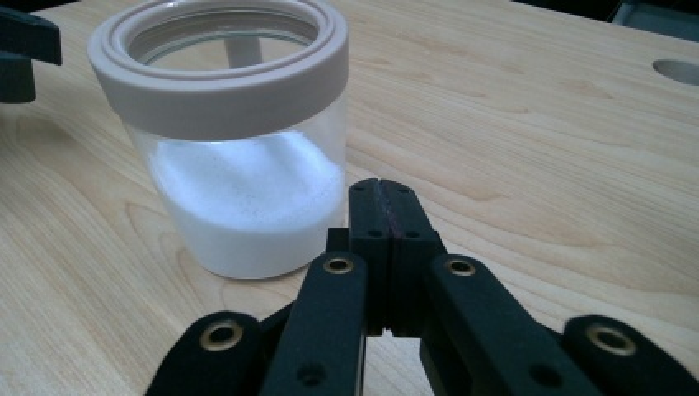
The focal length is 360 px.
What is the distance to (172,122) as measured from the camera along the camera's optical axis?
95 mm

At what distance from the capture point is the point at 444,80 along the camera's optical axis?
0.929 ft

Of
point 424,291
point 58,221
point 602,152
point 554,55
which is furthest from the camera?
point 554,55

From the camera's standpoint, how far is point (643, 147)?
0.751ft

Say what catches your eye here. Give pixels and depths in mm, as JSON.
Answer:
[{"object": "jar", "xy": [239, 165], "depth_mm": 109}]

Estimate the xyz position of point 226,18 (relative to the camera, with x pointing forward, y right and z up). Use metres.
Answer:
(0.141, -0.048, 0.071)

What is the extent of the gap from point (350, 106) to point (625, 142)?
7.21 inches

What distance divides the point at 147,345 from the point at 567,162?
238 mm

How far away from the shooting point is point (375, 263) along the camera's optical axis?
0.263 feet

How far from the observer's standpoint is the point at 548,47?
333 mm

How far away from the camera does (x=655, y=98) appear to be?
0.893ft

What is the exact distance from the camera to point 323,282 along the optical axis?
0.222 feet

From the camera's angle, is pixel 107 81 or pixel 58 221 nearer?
pixel 107 81

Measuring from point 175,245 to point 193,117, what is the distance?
9.4cm

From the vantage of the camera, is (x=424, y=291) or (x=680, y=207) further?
(x=680, y=207)

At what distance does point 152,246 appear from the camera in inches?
6.52

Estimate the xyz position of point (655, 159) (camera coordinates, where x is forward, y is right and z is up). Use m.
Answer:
(0.220, 0.190, 0.024)

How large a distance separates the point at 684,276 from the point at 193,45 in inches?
9.26
